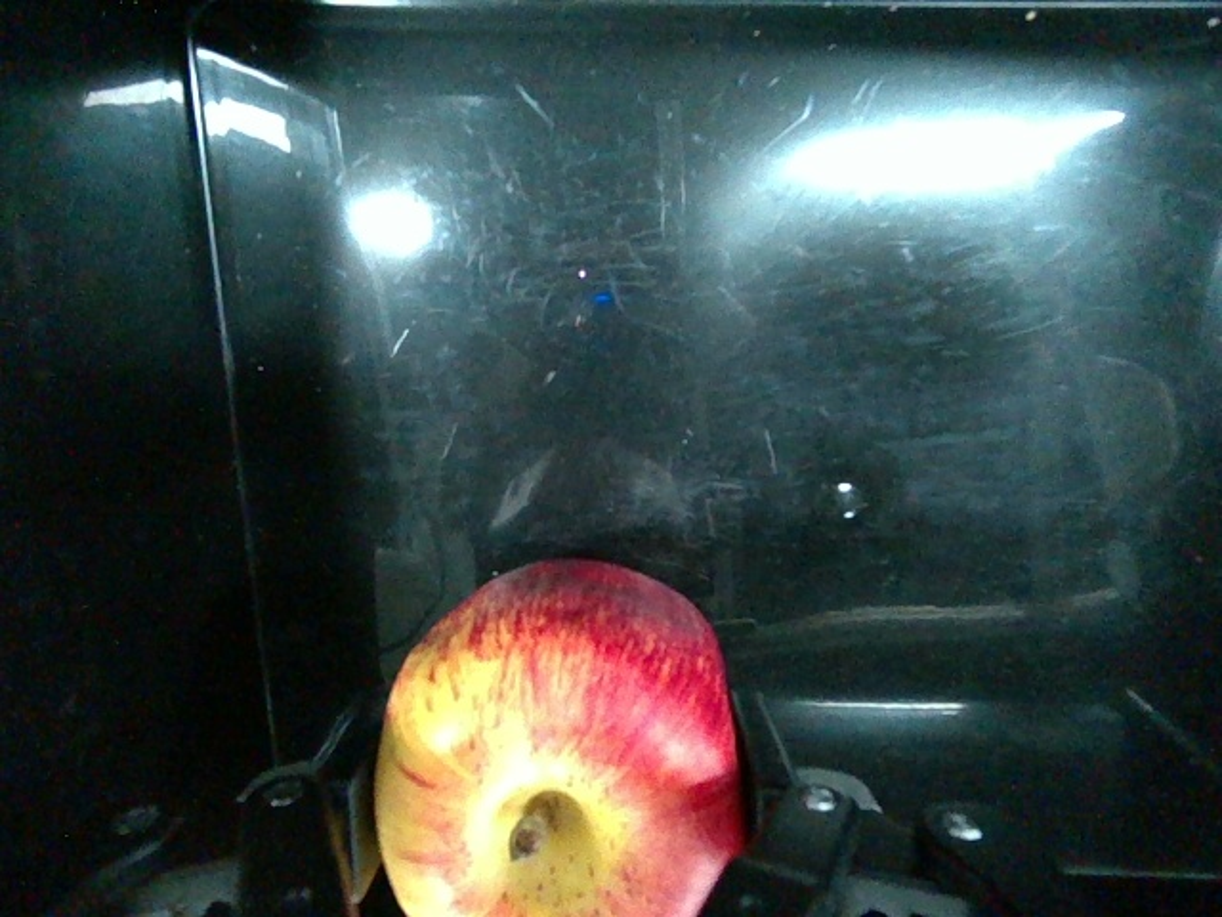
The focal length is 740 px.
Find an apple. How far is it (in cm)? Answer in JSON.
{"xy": [558, 751], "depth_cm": 11.8}
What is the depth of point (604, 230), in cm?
16.7
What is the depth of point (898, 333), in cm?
17.0
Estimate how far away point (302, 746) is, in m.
0.204
